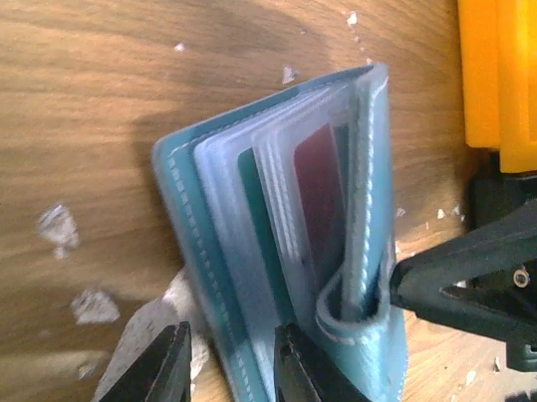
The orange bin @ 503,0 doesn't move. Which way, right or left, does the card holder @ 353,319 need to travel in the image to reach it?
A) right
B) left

A

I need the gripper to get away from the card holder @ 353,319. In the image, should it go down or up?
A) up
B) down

B

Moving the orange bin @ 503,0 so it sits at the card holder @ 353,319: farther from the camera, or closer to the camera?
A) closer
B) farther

A

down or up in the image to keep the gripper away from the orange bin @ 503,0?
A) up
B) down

B

